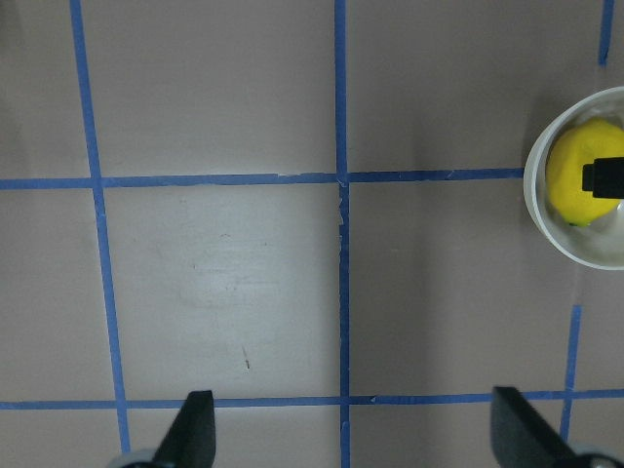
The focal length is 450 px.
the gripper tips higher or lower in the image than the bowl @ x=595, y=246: Lower
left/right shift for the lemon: Right by 23 centimeters
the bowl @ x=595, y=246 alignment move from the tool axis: Right by 26 centimeters and up by 2 centimeters
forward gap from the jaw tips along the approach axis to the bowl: 29 centimeters
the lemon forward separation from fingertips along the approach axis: 24 centimeters
